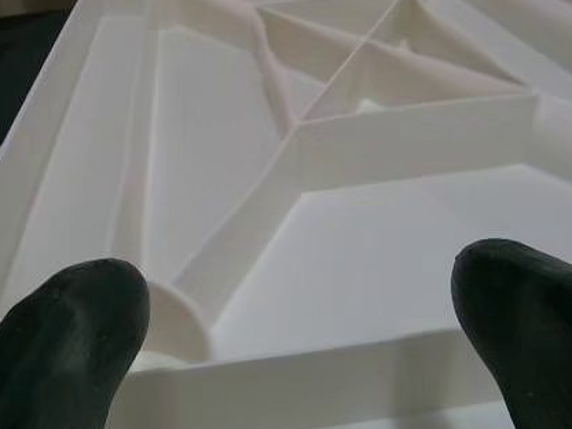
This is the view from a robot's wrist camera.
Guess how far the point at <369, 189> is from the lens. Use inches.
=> 7.8 in.
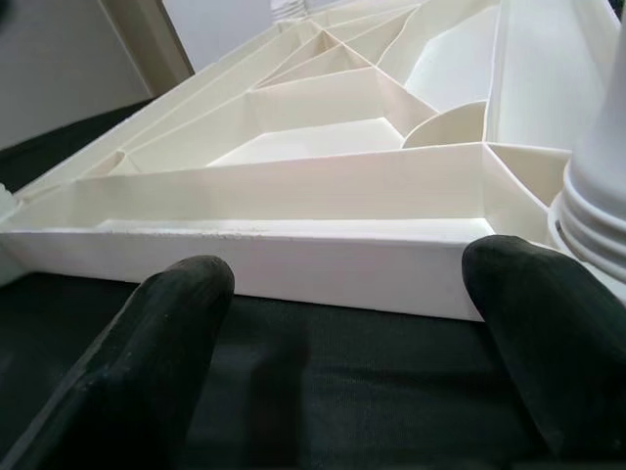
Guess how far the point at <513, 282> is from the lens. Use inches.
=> 3.1 in.
